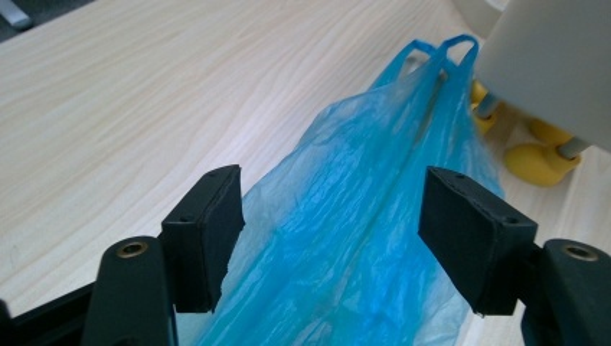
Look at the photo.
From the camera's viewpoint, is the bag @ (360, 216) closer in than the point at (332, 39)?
Yes.
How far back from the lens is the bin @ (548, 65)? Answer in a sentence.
The depth of the bin @ (548, 65) is 18.1 cm.
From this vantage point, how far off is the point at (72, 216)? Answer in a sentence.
The estimated depth of the point at (72, 216) from the camera is 22.6 cm.
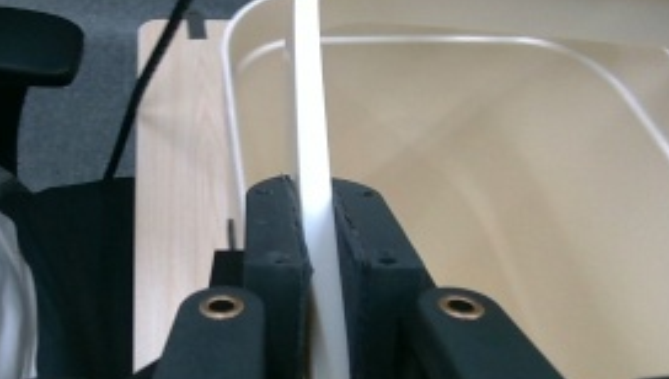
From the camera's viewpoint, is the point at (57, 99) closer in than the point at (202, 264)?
No.
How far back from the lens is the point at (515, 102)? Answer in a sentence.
The depth of the point at (515, 102) is 25.7 cm.
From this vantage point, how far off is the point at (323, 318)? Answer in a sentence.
The estimated depth of the point at (323, 318) from the camera is 8.6 cm.
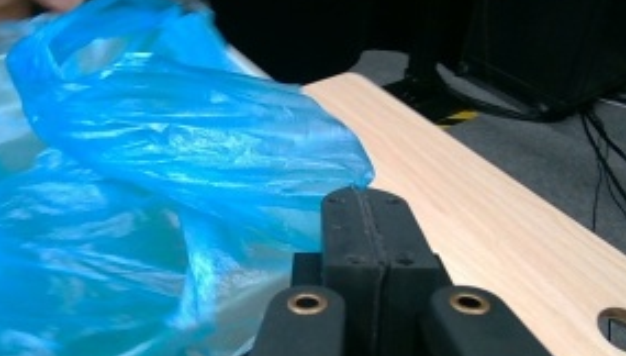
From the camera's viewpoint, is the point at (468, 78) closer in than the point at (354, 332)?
No.
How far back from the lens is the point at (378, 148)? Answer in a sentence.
The depth of the point at (378, 148) is 65.1 cm.
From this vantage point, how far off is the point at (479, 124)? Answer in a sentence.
The estimated depth of the point at (479, 124) from the camera is 181.2 cm.
